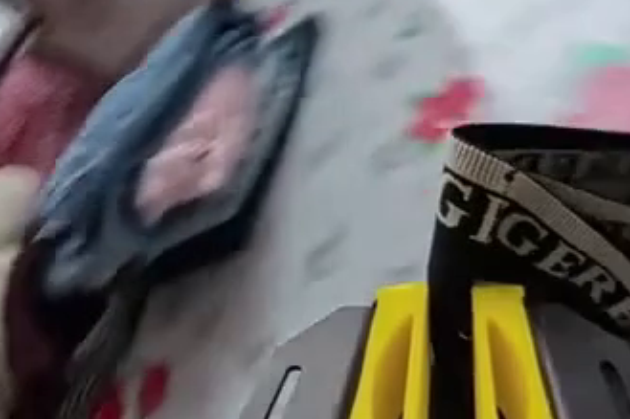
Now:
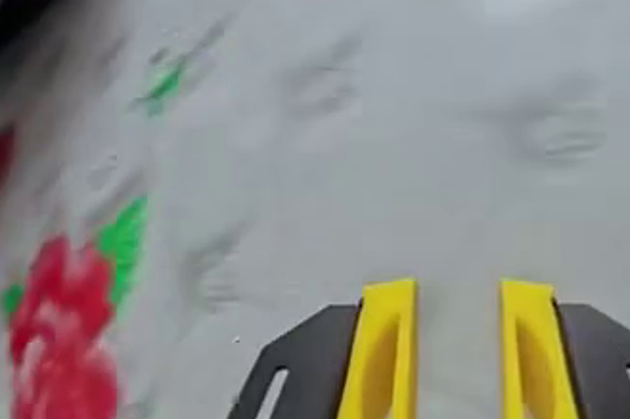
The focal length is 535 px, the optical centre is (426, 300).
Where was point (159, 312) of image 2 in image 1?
out of view
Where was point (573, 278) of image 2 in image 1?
out of view
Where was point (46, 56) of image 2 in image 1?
[201, 316]
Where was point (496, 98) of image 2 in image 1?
out of view
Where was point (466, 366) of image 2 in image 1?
out of view
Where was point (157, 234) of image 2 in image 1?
out of view
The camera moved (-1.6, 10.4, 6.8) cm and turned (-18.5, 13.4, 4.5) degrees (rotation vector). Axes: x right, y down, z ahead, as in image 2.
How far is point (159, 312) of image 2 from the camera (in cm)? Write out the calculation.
In image 1: out of view, so can't triangulate
Estimated depth ~ 28.5 cm
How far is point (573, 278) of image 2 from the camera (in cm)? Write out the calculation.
In image 1: out of view, so can't triangulate
Estimated depth ~ 19.4 cm
